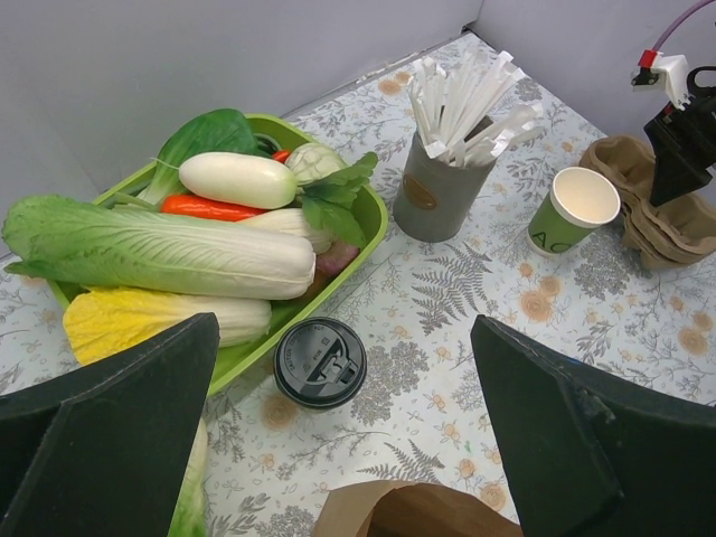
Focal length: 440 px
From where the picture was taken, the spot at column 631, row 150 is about 0.658 m away.
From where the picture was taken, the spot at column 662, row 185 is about 0.566 m away.
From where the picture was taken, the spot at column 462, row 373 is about 0.542 m away.
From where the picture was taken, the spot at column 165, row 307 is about 0.436 m away.
